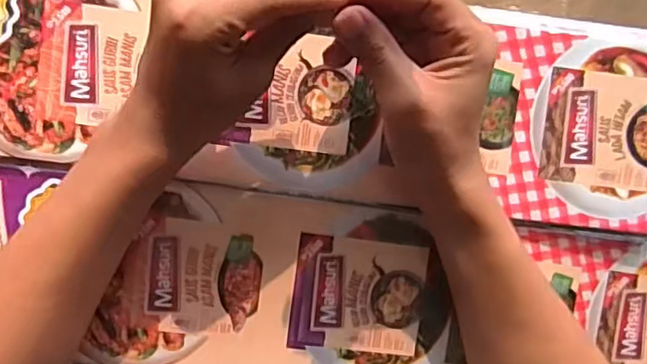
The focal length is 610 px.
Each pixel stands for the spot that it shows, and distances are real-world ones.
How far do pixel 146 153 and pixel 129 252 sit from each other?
0.311 feet

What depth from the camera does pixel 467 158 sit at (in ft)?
1.15

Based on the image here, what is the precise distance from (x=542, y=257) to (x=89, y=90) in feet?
1.07

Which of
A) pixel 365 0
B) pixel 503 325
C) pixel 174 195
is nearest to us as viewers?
pixel 365 0

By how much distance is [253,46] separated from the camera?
1.044 feet

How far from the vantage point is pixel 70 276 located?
1.078 ft

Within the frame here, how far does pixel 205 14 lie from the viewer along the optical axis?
29.2 centimetres

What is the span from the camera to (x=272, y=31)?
1.045 feet

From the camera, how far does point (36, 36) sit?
1.296 ft

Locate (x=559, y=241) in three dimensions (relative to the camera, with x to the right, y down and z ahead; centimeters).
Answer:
(16.8, 4.3, 42.9)

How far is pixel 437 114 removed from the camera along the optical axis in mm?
329

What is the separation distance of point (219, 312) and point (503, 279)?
186 mm

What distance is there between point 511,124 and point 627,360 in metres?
0.20

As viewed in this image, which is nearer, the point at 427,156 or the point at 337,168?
the point at 427,156

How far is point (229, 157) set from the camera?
402 mm

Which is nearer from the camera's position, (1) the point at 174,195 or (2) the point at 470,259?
(2) the point at 470,259

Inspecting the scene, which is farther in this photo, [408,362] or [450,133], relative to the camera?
[408,362]

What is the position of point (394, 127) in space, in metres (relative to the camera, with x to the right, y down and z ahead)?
(0.039, -0.030, 0.343)

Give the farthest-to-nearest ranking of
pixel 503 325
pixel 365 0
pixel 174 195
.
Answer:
pixel 174 195 → pixel 503 325 → pixel 365 0

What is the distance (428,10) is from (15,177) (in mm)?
279

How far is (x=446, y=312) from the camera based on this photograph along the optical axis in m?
0.42

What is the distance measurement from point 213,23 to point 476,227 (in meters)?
0.19

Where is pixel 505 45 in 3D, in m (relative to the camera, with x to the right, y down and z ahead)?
(0.123, -0.091, 0.419)
